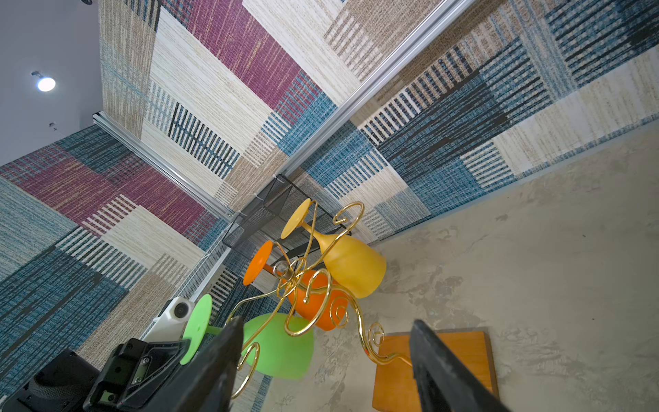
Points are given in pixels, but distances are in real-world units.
Please estimate how far the point at (551, 26) lies from the point at (534, 45). No need to be exact.
3 cm.
Give the depth of the point at (551, 26) relative to the camera. No need to be exact.
38 cm.
Range to the point at (547, 396)? No need to be exact.
30 cm.
Give me the range from the camera to the point at (528, 384). No need to be exact.
31 cm.
How far does the camera sit from the point at (177, 202)? No need to be exact.
86 cm.
Say whether the point at (467, 260) is located less than 90 cm from the camera that shot this.
Yep.
Tell me how far into the scene the point at (182, 111) sits, measured from the camera. No need to be exact.
68 cm.
